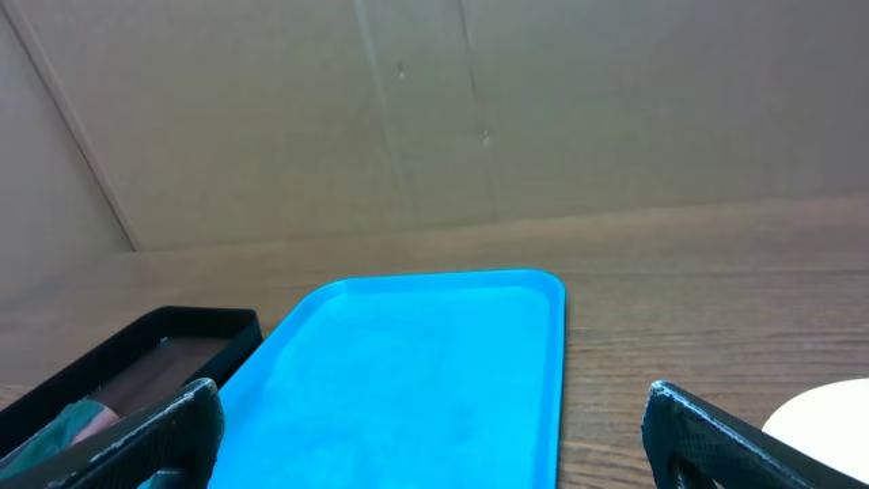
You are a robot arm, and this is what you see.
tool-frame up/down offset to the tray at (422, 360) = down 18.6 cm
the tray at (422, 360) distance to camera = 39.1 cm
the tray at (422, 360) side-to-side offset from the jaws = left 0.9 cm
